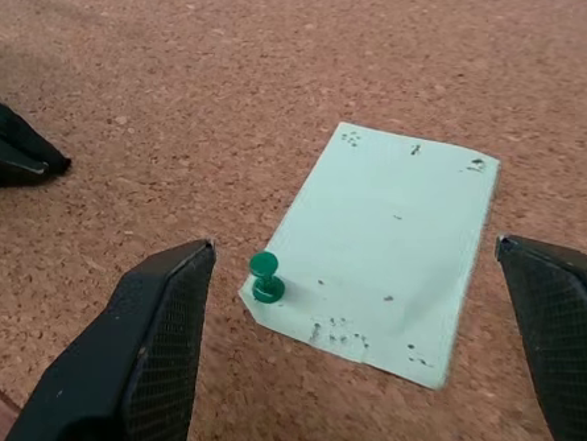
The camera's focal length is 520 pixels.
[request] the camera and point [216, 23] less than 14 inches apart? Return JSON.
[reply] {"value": true}
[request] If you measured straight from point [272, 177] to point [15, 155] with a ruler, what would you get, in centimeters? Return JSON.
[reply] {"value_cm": 7.2}
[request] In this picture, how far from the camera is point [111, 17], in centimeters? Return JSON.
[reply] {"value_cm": 21.5}
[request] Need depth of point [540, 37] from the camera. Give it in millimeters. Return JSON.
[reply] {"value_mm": 201}
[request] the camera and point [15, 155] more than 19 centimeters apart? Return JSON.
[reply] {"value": false}
